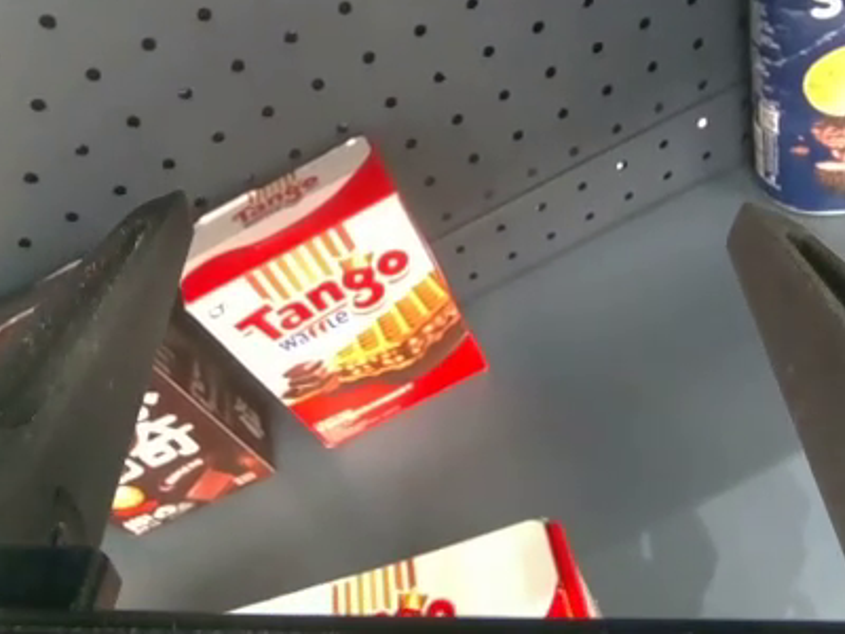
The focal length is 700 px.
Edge to edge, how wide is the red wafer box @ (332, 307), in cm? Answer in JSON.

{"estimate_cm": 9.9}

distance camera the red wafer box @ (332, 307)
Measure in cm. Answer in JSON.

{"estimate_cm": 30.7}

